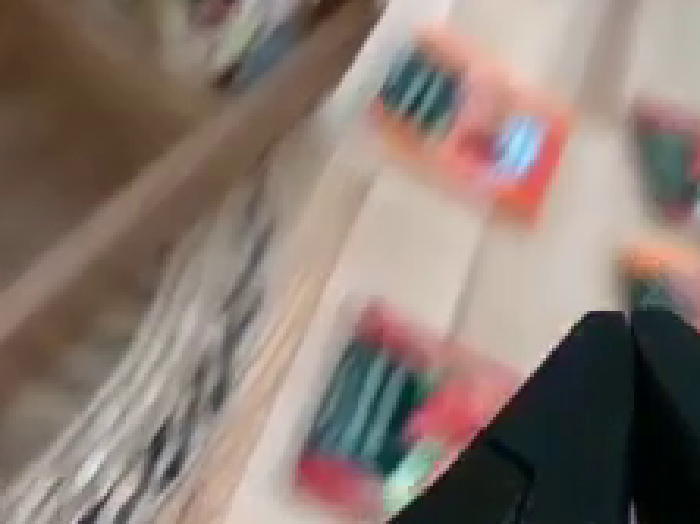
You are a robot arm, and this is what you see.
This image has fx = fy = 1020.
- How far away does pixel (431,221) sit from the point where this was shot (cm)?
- 36.3cm
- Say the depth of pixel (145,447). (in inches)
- 11.1in
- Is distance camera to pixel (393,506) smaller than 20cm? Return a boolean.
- False
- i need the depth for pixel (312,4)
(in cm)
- 32.6cm
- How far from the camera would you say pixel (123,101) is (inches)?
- 11.5in
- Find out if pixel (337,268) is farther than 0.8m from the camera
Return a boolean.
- False
